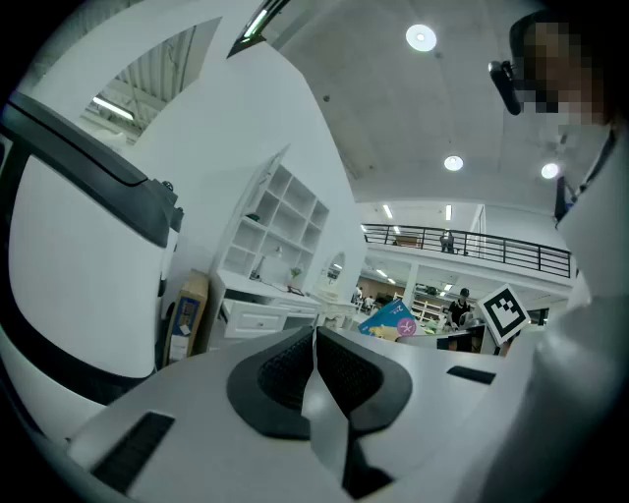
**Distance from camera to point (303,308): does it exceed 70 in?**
No

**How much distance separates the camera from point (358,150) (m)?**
4.236 m

